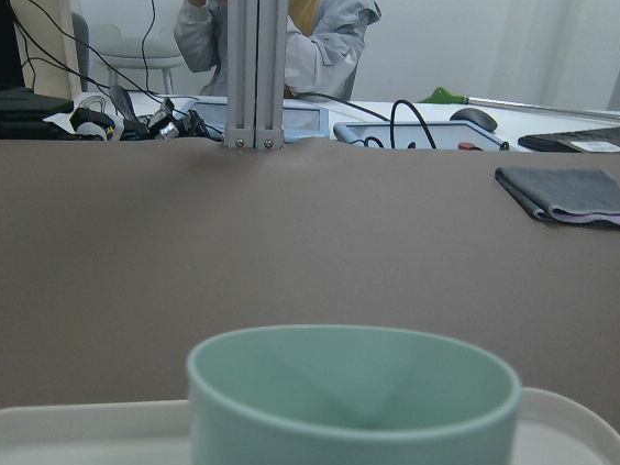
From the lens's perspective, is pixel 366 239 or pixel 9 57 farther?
pixel 9 57

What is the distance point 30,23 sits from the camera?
105.5 cm

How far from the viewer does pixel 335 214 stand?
464 millimetres

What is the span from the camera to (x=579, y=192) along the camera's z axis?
530mm

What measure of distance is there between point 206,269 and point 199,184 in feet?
0.525

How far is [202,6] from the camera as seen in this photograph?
4.719ft

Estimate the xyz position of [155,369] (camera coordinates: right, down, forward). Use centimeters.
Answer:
(-8.3, 7.4, 27.0)

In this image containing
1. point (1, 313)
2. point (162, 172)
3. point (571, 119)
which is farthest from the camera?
point (571, 119)

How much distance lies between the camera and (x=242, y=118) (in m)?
0.584

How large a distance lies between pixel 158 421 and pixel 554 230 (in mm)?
391

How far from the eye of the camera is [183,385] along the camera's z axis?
0.857 feet

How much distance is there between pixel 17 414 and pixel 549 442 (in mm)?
247

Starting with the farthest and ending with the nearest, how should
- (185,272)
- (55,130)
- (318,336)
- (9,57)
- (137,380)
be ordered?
1. (9,57)
2. (55,130)
3. (185,272)
4. (137,380)
5. (318,336)

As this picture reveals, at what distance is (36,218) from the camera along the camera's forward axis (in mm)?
411

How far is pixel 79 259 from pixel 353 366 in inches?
9.50

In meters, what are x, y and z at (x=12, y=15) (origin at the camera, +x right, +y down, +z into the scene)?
(-0.612, -0.446, 1.042)

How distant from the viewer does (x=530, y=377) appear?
29.1 centimetres

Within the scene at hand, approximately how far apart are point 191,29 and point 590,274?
1345 millimetres

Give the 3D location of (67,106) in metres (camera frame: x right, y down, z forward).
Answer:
(-0.323, -0.168, 0.676)

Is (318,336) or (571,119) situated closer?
(318,336)

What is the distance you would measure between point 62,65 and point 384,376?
3.726 feet

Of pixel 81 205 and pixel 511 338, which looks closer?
pixel 511 338

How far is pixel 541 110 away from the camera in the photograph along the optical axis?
1341 mm
